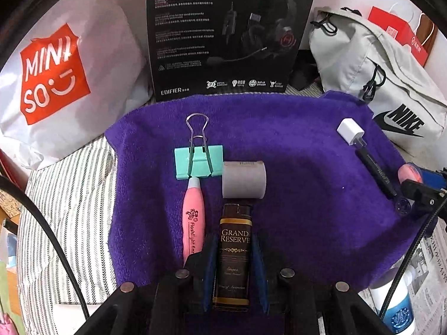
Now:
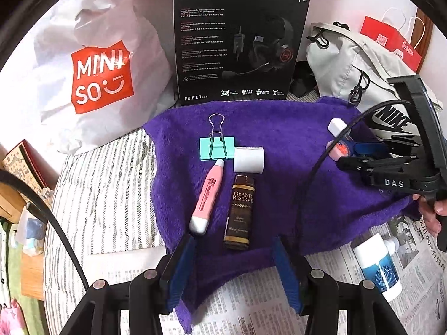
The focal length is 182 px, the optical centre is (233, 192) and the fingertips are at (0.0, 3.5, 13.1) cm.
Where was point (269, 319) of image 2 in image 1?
out of view
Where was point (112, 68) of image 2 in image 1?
[59, 61]
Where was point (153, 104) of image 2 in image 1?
[121, 102]
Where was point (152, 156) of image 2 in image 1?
[117, 172]
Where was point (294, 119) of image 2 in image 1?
[296, 117]
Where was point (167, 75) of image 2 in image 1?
[139, 66]
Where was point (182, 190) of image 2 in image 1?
[151, 223]
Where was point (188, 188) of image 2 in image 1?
[161, 219]
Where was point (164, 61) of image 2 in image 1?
[133, 47]
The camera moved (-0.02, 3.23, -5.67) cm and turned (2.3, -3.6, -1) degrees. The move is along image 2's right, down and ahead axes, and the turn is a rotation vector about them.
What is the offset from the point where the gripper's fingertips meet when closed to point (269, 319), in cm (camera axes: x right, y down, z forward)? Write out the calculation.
In image 1: out of view, so can't triangulate
Depth by eye ≈ 13.0 cm
Right of the camera ≈ 3.2 cm
Down from the camera ≈ 11.2 cm
From the fingertips = (right, down, depth) - fingertips = (3.2, 11.2, 13.0) - (0.0, 3.5, 13.1) = (3.2, 7.7, -0.1) cm
Between the fingers? no
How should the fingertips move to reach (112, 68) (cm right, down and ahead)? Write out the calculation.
In image 1: (59, 61)
Lens distortion: too large to triangulate
Depth by eye ≈ 13.1 cm
Right of the camera ≈ -13.3 cm
Down from the camera ≈ -13.7 cm
From the fingertips = (right, down, depth) - fingertips = (-13.3, -13.7, 13.1) - (0.0, 3.5, 13.1) = (-13.3, -17.2, 0.0) cm
Between the fingers? no
